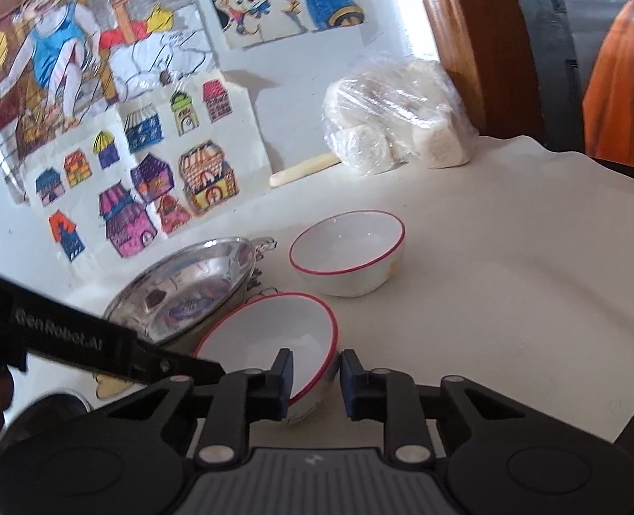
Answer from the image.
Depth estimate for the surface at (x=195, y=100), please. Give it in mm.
432
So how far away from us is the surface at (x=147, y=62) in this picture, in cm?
37.9
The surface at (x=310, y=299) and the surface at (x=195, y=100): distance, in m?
0.402
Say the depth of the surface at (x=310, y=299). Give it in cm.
17.6
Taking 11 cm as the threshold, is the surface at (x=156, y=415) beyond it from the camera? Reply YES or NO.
NO
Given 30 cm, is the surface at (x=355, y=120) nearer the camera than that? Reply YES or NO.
NO
